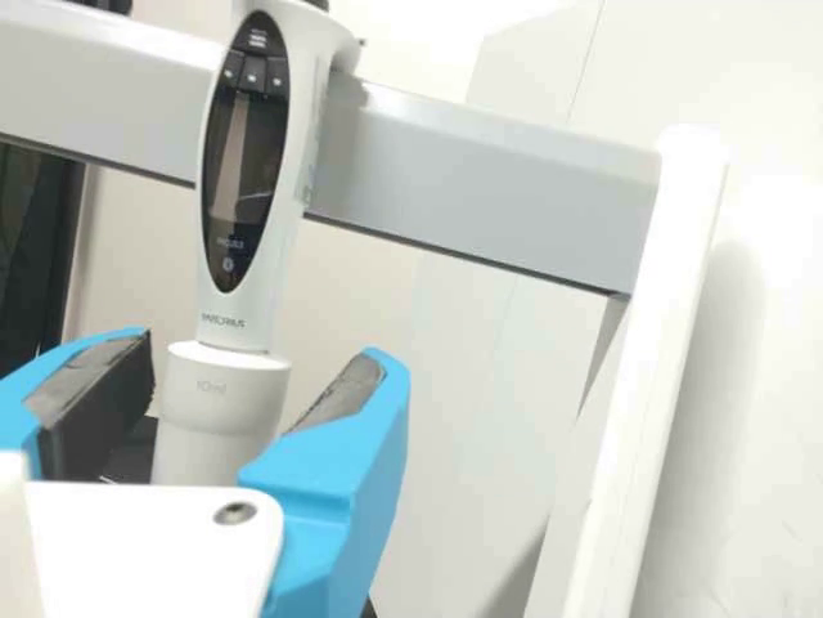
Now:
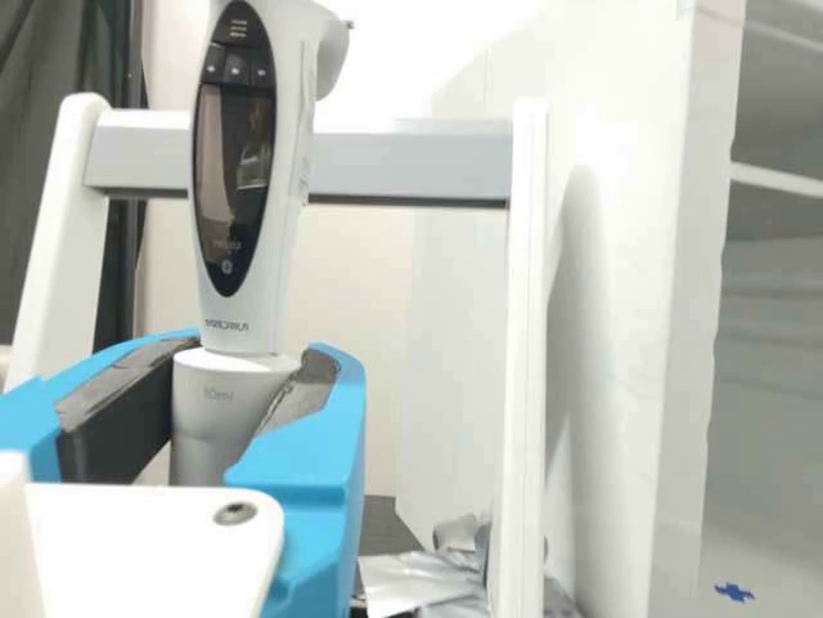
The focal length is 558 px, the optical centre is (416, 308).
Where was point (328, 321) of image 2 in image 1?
[308, 258]
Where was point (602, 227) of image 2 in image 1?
[757, 360]
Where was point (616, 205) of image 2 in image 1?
[797, 340]
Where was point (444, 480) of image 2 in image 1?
[414, 543]
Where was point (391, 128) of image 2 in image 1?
[462, 128]
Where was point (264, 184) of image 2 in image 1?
moved
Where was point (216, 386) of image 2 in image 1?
moved
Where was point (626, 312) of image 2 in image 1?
[773, 518]
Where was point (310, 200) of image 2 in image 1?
[305, 217]
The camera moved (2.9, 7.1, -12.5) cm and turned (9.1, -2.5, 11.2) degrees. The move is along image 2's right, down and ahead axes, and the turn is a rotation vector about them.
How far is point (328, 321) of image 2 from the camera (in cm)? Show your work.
In image 1: (308, 258)
Lens distortion: small
Without the rotation = (308, 258) rotated by (-9.1, 2.5, -11.2) degrees = (334, 366)
Disparity in y = 366 - 321 = 45 px
Pixels from centre = 366 - 308 = 58 px
Depth = (focal length · move down - pixels from centre · move ahead) / disparity = (558 · 7.1 - 58 · (-12.5)) / 45 = (3961.8 - (-725)) / 45 = 4686.8 / 45 = 104.2 cm
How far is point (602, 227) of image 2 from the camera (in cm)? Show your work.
In image 1: (757, 360)
Lens distortion: small
Without the rotation = (757, 360) rotated by (-9.1, 2.5, -11.2) degrees = (811, 380)
Disparity in x = 811 - 602 = 209 px
Pixels from centre = 811 - 416 = 395 px
Depth = (focal length · move right - pixels from centre · move ahead) / disparity = (558 · 2.9 - 395 · (-12.5)) / 209 = (1618.2 - (-4937.5)) / 209 = 6555.7 / 209 = 31.4 cm
